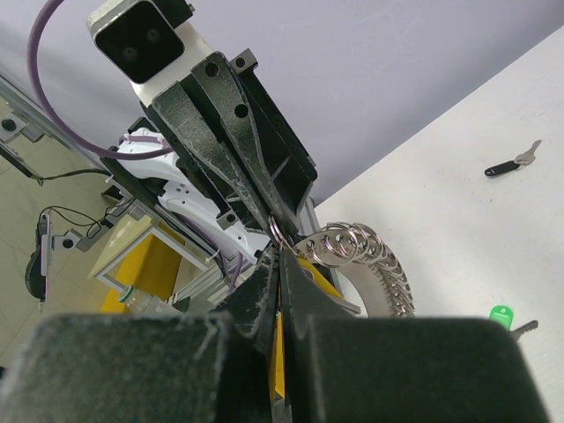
**Question:** How much larger is the depth of the surface at <311, 63> than that of the surface at <423, 297>? Answer in cm. A rough figure will do.
**Answer:** ~24 centimetres

**Question:** dist the surface at <311, 63> to the surface at <464, 102>? Answer in cm. A rough figure will do.
**Answer:** ~33 centimetres

**Question:** Give me the depth of the surface at <75, 242>. Answer in cm. A rough figure will do.
**Answer:** ~82 centimetres

**Question:** What's the z-distance of the surface at <6, 188> from the camera? Answer in cm. A rough figure will do.
**Answer:** ~251 centimetres

**Question:** Note to self: check how much farther the surface at <11, 258> is from the camera than the surface at <464, 102>. Answer in cm. A rough figure will do.
**Answer:** ~159 centimetres

**Question:** Depth of the surface at <256, 83> from the viewer? Answer in cm. A rough figure will do.
**Answer:** ~23 centimetres

